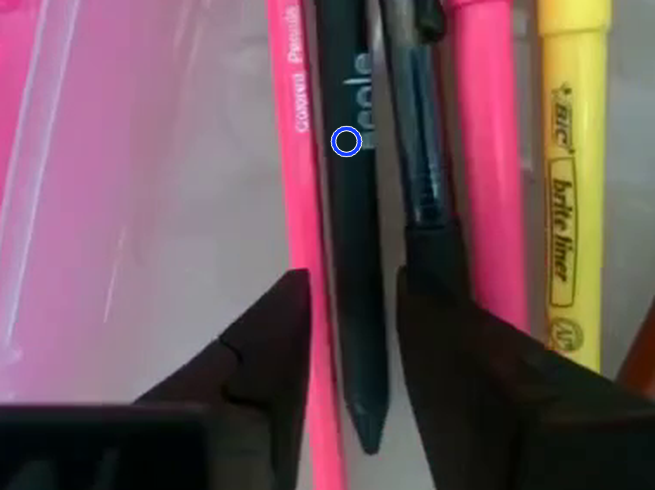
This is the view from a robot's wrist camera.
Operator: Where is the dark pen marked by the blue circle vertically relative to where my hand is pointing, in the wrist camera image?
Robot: 1.2 inches up
